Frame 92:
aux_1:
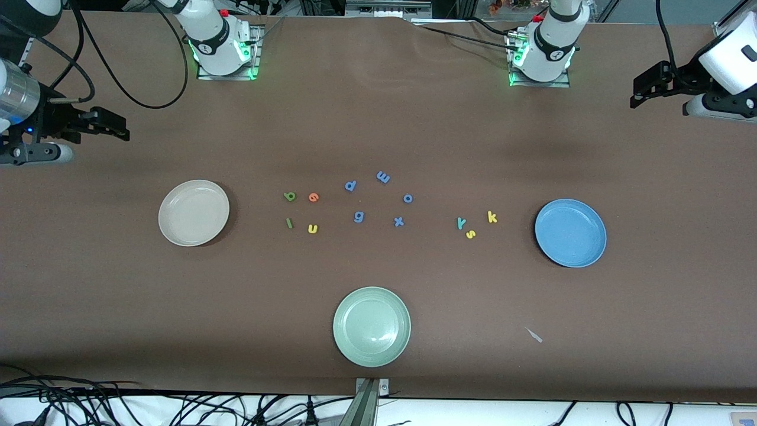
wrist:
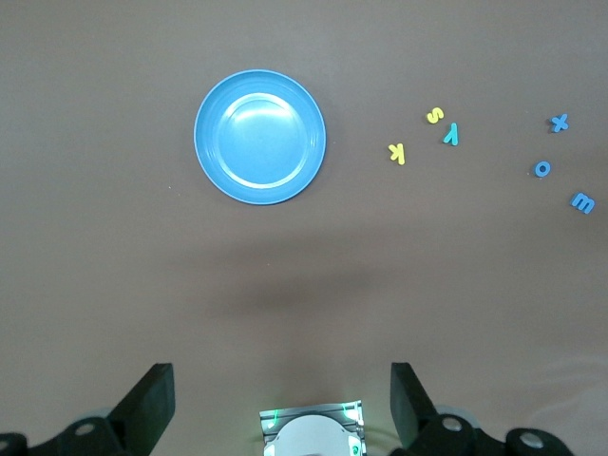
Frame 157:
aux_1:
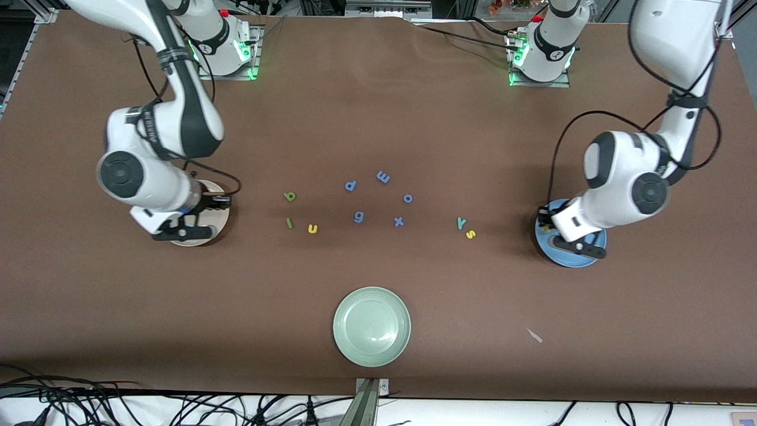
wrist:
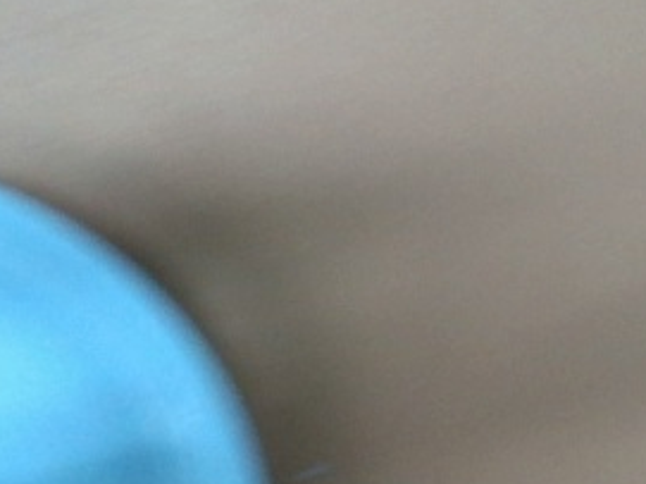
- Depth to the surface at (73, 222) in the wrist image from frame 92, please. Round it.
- Approximately 0.59 m
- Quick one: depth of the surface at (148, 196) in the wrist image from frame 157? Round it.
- Approximately 0.22 m
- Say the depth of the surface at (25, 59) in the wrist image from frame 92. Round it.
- Approximately 0.53 m
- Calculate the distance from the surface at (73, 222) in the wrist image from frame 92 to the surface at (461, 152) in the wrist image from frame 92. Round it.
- Approximately 0.64 m
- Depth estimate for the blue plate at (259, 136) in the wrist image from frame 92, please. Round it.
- Approximately 0.57 m
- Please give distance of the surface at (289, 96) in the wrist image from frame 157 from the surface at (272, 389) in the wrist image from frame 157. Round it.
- Approximately 0.07 m
